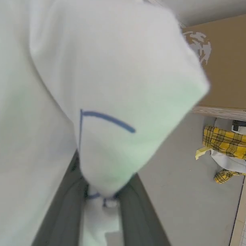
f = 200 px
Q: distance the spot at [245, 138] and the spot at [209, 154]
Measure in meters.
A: approx. 0.248 meters
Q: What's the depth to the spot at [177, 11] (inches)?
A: approx. 23.2 inches
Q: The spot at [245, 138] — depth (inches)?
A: approx. 35.6 inches
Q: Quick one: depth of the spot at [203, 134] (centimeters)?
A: approx. 103.5 centimeters
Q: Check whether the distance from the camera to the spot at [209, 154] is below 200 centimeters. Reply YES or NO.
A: YES
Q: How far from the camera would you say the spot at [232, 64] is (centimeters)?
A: approx. 52.0 centimeters
